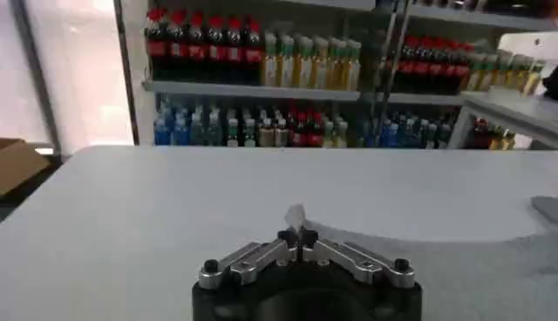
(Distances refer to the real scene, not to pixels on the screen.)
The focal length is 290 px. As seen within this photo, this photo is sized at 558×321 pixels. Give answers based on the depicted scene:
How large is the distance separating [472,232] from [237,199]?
0.280 meters

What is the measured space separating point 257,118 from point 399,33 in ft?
2.197

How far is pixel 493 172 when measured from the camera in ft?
1.599

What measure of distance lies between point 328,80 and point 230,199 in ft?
3.297

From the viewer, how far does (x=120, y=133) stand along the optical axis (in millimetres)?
1772

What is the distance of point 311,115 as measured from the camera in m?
1.303

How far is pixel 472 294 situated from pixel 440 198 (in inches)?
6.52

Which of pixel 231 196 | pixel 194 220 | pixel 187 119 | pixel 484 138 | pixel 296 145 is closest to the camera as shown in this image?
pixel 194 220

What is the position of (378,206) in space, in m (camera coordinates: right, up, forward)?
(0.125, -0.053, 0.363)

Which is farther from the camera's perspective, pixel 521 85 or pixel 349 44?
pixel 521 85

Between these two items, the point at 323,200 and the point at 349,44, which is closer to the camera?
the point at 323,200

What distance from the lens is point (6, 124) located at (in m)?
1.641

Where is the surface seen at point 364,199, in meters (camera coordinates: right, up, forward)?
(0.111, -0.046, 0.375)

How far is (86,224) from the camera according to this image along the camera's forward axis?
285mm

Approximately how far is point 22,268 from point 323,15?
1.525 metres

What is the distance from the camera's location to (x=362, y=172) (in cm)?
44.1

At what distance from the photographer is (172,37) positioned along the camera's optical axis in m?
1.048

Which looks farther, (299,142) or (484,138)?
(484,138)

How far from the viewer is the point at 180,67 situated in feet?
3.640

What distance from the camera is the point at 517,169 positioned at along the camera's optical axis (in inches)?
19.99

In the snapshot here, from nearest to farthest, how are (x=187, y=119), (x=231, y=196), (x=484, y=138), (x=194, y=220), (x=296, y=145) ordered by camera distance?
(x=194, y=220) → (x=231, y=196) → (x=187, y=119) → (x=296, y=145) → (x=484, y=138)

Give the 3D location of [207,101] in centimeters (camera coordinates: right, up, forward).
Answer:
(-33.8, 29.4, 135.0)

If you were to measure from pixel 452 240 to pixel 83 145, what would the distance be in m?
2.024
